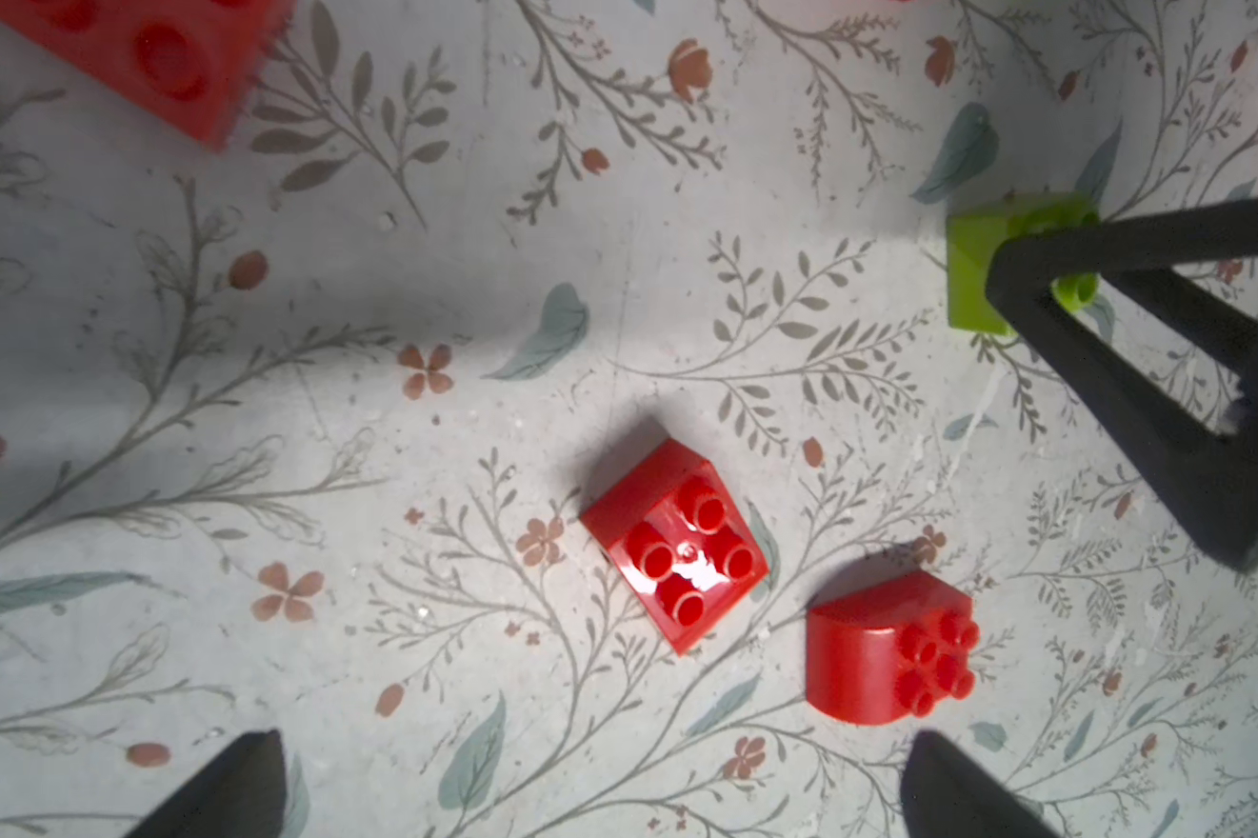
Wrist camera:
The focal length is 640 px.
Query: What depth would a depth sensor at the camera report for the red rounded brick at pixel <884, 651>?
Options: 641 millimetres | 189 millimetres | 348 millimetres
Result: 189 millimetres
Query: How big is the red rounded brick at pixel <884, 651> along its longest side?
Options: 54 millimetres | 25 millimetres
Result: 54 millimetres
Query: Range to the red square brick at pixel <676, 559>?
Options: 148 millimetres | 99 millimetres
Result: 148 millimetres
